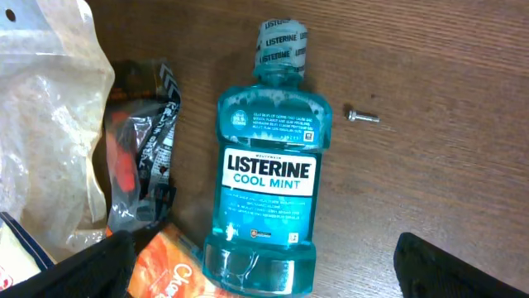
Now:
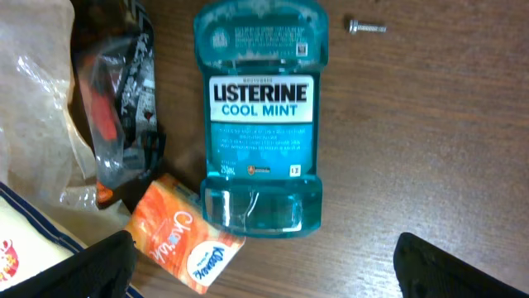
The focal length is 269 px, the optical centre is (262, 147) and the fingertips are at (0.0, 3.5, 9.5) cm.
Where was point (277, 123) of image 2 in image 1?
[281, 195]
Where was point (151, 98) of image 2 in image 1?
[168, 155]
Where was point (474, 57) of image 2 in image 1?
[452, 151]
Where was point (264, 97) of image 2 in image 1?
[272, 171]
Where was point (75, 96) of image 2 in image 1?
[99, 145]
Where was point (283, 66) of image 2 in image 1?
[291, 147]
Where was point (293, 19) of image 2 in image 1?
[304, 111]
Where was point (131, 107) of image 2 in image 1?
[148, 161]
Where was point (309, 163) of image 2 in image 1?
[306, 232]
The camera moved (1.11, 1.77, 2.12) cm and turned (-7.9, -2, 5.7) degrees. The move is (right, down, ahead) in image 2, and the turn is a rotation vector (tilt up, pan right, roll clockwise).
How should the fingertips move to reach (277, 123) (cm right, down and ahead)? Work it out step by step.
In image 1: (281, 195)
Lens distortion: small
Without the rotation = (281, 195) rotated by (7.9, 2, -5.7) degrees = (293, 155)
Shift in y = 155 - 123 = 32 px
Pixels from centre = 155 - 147 = 8 px
Depth = (focal length · move down - pixels from centre · move ahead) / shift = (269 · 1.77 - 8 · 2.12) / 32 = (476.13 - 16.96) / 32 = 459.17 / 32 = 14.3 cm
Right of the camera = (x - centre x) · depth / focal length = (277 - 262) · 14.3 / 269 = 0.8 cm
Down from the camera = (y - centre y) · depth / focal length = (123 - 147) · 14.3 / 269 = -1.3 cm
From the fingertips = (right, down, depth) - fingertips = (0.8, -1.3, 14.3) - (0.0, 3.5, 9.5) = (0.8, -4.8, 4.8) cm
Between the fingers? no
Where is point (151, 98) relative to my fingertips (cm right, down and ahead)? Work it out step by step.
In image 1: (168, 155)
Lens distortion: small
Without the rotation = (168, 155) rotated by (7.9, 2, -5.7) degrees = (178, 127)
Shift in y = 127 - 98 = 29 px
Pixels from centre = 127 - 147 = -20 px
Depth = (focal length · move down - pixels from centre · move ahead) / shift = (269 · 1.77 - (-20) · 2.12) / 29 = (476.13 - (-42.4)) / 29 = 518.53 / 29 = 17.9 cm
Right of the camera = (x - centre x) · depth / focal length = (151 - 262) · 17.9 / 269 = -7.4 cm
Down from the camera = (y - centre y) · depth / focal length = (98 - 147) · 17.9 / 269 = -3.3 cm
From the fingertips = (right, down, depth) - fingertips = (-7.4, -3.3, 17.9) - (0.0, 3.5, 9.5) = (-7.4, -6.8, 8.4) cm
Between the fingers? no
